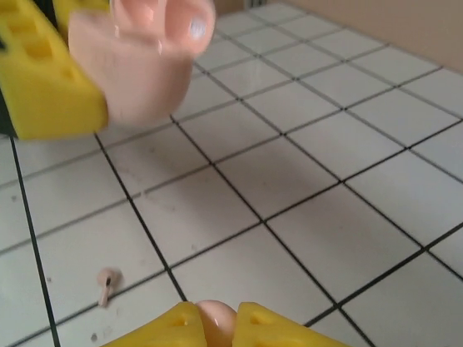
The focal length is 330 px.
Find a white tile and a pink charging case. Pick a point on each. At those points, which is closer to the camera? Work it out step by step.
White tile: pixel (425, 201), depth ~ 31.8 cm
Pink charging case: pixel (136, 52), depth ~ 10.0 cm
Depths: 10.0 < 31.8
Closer to the camera: pink charging case
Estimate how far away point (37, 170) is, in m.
0.390
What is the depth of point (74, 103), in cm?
11.4
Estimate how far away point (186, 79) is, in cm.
10.8
